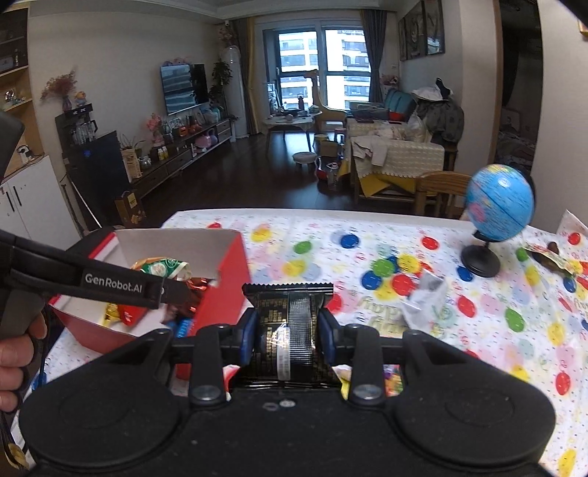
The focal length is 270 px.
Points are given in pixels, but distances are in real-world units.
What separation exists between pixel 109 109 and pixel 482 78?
3.302m

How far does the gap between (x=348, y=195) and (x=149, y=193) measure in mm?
2132

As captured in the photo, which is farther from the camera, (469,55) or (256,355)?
(469,55)

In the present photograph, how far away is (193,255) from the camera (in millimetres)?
459

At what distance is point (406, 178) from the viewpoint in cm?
186.1

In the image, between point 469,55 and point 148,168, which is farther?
point 148,168

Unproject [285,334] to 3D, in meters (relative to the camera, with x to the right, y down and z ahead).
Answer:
(-0.002, 0.039, 0.123)

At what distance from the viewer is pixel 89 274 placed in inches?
4.14

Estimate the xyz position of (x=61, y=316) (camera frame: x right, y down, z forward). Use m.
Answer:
(-0.347, 0.101, 0.302)

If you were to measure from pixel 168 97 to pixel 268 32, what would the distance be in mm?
2316

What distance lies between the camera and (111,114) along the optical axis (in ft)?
6.854

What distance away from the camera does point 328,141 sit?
2.989 meters

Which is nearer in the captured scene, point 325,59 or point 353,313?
point 353,313

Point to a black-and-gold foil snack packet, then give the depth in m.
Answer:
[289, 323], 0.127 m

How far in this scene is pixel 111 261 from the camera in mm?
451

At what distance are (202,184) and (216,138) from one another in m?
1.296

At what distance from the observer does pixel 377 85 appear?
3.863m

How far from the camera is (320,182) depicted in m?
2.679
